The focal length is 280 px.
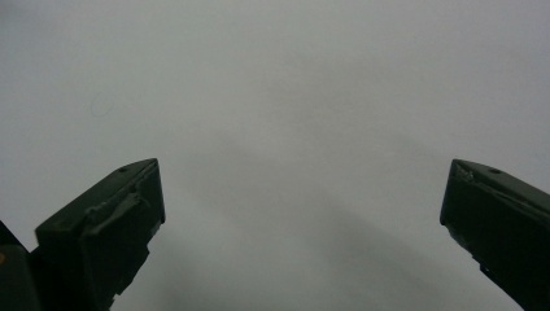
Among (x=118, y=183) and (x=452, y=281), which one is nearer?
(x=118, y=183)

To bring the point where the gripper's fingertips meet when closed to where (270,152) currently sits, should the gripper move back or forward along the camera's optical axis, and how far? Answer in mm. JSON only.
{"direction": "forward", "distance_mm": 52}

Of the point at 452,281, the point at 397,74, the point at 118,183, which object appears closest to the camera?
the point at 118,183

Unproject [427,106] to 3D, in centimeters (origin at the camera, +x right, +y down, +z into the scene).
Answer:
(8.9, -2.8, 16.3)

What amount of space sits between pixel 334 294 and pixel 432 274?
0.153ft

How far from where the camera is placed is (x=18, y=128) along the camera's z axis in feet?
0.638

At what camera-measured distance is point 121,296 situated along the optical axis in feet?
0.470

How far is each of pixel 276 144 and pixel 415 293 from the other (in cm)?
10.1

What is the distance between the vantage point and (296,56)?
18.9cm

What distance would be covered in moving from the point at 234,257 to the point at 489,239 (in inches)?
4.31

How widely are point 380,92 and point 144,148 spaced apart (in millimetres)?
149

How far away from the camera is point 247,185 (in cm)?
15.8

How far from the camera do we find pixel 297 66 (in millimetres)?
185

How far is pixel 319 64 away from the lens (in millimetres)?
184

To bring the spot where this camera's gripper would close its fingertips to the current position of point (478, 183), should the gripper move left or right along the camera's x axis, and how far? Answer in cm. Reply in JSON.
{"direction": "right", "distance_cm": 4.4}

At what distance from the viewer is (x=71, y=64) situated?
8.40 inches

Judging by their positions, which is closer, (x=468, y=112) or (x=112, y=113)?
(x=468, y=112)

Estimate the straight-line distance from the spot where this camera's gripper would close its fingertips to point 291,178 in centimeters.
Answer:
4.4

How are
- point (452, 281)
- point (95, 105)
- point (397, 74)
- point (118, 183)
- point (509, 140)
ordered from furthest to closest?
point (95, 105) > point (397, 74) > point (509, 140) > point (452, 281) > point (118, 183)

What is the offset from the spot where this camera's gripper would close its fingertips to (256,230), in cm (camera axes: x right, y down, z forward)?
(-1.8, 3.3, 3.6)

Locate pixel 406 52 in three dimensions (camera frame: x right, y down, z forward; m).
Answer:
(0.084, -0.066, 0.179)

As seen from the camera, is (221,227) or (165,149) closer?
(221,227)

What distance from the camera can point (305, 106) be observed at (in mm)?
173

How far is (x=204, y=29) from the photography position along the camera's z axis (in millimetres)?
210

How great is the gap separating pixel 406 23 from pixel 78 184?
235mm

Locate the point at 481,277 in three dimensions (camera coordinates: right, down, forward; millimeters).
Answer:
(94, 56, 127)

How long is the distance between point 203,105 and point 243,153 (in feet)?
0.149
